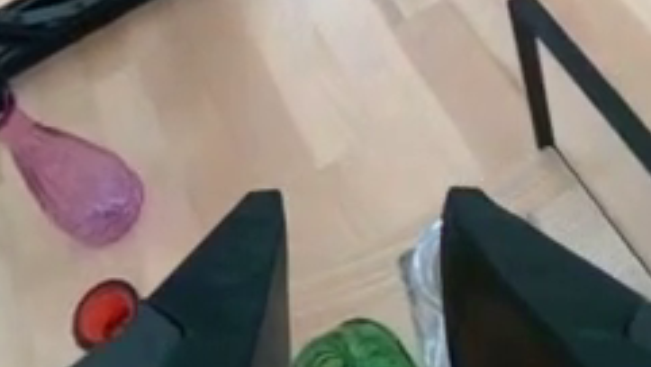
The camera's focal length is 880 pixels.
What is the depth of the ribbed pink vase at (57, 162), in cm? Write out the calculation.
Actual size ≈ 5.0 cm
Edges: (30, 190), (82, 138)
Apparent size = √((82 − 30)² + (190 − 138)²) = 74 px
Distance = focal length × actual size / apparent size = 880 × 5.0 / 74 = 59.5 cm
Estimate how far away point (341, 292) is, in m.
0.50
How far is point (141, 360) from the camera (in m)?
0.07
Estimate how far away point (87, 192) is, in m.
0.61
